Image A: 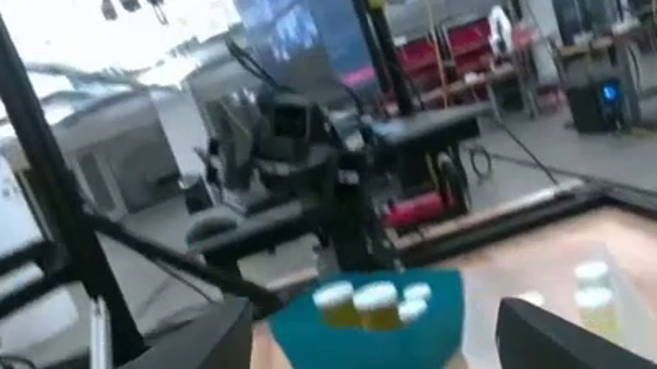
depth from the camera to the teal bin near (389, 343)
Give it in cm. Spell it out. forty-six centimetres
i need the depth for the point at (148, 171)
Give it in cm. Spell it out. four hundred forty-four centimetres
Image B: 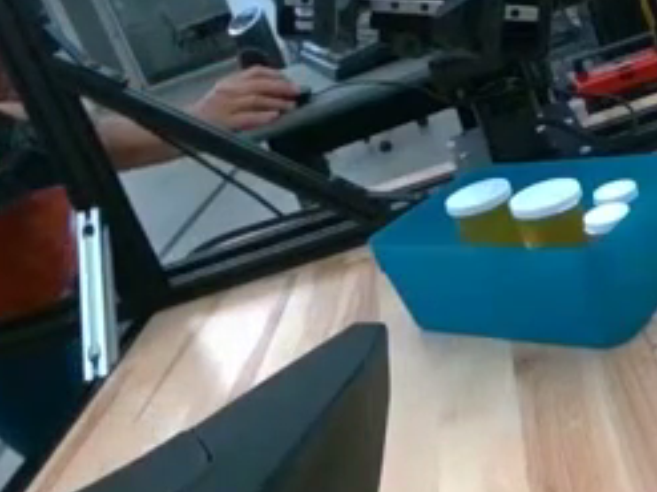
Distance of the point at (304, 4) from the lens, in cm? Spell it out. fifty-nine centimetres
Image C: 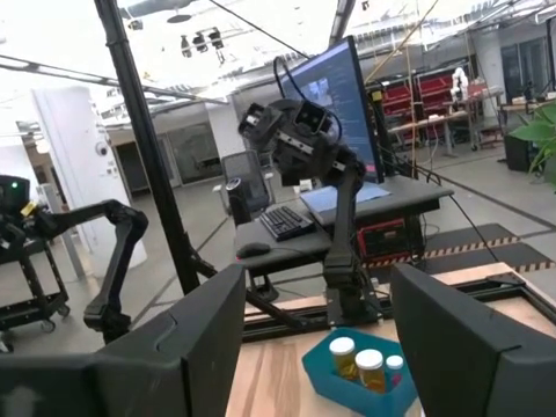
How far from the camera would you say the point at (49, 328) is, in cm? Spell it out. three hundred sixty-one centimetres
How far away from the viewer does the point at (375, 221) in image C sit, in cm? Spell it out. one hundred thirty-two centimetres
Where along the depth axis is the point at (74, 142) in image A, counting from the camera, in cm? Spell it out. four hundred twenty-seven centimetres
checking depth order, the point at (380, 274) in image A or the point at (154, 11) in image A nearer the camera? the point at (380, 274) in image A
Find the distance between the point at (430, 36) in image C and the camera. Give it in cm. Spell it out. five hundred nineteen centimetres
